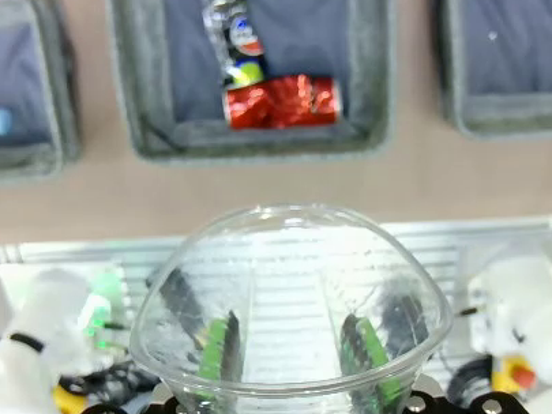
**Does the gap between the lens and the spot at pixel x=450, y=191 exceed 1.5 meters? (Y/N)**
N

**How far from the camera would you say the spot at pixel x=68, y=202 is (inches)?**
25.0

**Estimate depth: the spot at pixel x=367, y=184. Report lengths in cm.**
62.0

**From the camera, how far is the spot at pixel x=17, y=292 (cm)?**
84.6

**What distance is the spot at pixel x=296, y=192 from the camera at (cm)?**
62.6

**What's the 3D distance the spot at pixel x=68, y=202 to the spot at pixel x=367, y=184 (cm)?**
39.3

